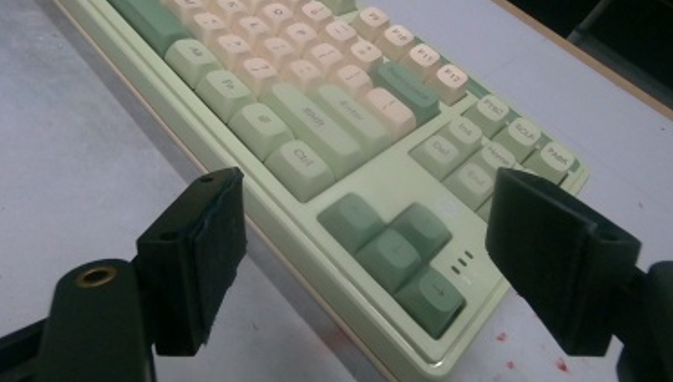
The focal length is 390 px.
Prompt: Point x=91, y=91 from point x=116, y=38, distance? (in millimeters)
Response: 26

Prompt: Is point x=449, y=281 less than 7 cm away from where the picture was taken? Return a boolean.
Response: false

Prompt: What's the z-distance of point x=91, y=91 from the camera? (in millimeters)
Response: 175

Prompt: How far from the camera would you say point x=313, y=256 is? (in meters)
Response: 0.136

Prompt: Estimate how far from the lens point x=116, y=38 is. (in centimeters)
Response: 17.3

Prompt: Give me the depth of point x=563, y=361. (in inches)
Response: 6.5

